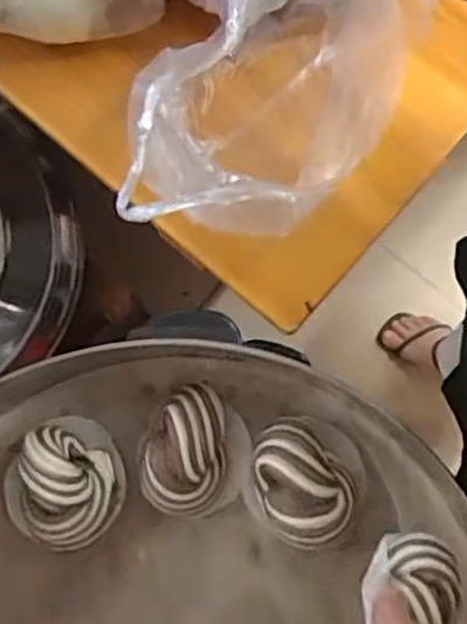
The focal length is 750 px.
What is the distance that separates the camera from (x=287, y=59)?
66.2cm

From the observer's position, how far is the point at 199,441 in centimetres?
60.7

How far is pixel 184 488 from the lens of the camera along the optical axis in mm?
591

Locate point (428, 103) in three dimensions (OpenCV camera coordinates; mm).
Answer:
(176, -188, 650)

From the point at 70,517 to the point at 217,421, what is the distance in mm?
130

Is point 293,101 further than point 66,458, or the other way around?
point 293,101

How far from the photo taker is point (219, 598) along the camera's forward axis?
0.604 meters

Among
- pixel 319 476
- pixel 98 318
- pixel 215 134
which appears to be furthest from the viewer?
pixel 98 318

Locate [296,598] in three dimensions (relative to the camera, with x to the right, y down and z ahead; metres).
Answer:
(0.050, 0.218, 0.601)

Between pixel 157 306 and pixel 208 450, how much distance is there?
78.2cm

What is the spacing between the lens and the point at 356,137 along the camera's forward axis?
1.779 feet

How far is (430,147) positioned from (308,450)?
11.30 inches

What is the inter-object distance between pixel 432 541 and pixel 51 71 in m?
0.488

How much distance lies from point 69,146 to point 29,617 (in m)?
0.378

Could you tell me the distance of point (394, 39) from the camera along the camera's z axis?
54.2 centimetres

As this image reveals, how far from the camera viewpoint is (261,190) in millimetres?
490

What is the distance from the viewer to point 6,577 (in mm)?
616

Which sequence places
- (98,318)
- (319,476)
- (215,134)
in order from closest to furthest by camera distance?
(319,476), (215,134), (98,318)

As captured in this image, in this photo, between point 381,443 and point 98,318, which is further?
point 98,318

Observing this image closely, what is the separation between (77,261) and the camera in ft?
3.668

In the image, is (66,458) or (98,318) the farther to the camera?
(98,318)

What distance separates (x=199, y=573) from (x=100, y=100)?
1.308ft

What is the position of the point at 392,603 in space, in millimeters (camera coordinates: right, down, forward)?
(107, 192, 514)
